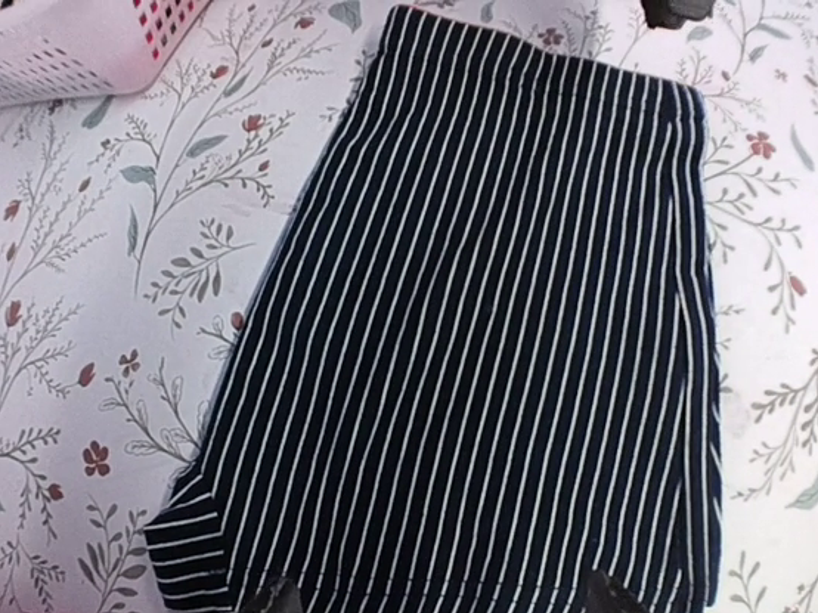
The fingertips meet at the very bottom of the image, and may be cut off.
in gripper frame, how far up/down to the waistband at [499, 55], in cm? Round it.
Move 12 cm up.
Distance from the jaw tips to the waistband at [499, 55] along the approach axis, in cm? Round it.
19 cm forward.
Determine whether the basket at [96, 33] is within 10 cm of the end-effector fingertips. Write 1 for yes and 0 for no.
0
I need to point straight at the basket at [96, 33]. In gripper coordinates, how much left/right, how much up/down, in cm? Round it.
You'd move 16 cm left and 15 cm up.
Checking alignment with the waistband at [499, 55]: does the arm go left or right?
The waistband at [499, 55]? right.
